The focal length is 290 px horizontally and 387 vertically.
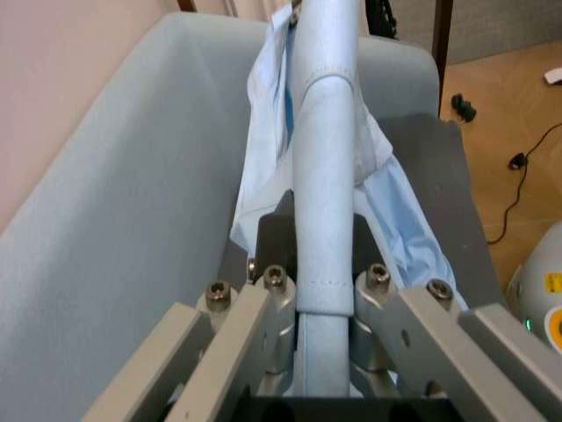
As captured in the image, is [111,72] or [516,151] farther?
[516,151]

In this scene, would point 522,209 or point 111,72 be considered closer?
point 111,72

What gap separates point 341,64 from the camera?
0.113 meters

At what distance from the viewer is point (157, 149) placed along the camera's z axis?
1.911 feet

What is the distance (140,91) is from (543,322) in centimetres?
92.5

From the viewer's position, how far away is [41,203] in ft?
1.380

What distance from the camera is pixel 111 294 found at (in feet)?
1.488

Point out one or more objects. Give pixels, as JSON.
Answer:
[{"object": "shirt", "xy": [323, 177]}]

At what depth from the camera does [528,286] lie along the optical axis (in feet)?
2.204

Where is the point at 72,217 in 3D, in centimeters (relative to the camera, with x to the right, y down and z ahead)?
(-30.9, 0.6, 42.6)

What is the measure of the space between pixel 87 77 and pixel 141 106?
110 millimetres

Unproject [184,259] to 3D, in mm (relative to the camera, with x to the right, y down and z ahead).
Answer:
(-203, 77, 620)

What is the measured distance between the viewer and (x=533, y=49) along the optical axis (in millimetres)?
1335

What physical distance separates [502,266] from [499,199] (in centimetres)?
21.5

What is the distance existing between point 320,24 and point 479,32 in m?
1.700

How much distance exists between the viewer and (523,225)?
0.951 m

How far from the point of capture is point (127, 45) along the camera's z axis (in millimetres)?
662

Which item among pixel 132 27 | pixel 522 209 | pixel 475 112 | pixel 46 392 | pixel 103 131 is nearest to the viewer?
pixel 46 392
